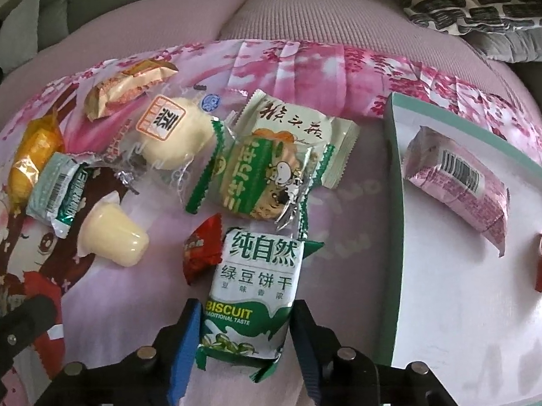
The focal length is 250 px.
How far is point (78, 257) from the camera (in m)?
0.162
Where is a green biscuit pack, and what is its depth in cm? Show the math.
Pixel: (253, 290)
Endpoints: (235, 364), (265, 233)
Apparent size = sqrt((265 - 235)^2 + (364 - 233)^2) = 134 px
Physical size ≈ 6.7 cm
Distance = focal length * physical size / apparent size = 250 * 6.7 / 134 = 12.5 cm
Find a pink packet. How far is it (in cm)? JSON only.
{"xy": [457, 183], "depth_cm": 11.3}
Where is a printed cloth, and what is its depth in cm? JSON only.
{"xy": [321, 72], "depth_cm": 20.6}
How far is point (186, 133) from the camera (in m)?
0.156
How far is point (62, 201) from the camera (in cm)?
16.3
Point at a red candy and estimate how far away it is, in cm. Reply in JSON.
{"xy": [202, 247], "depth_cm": 12.6}
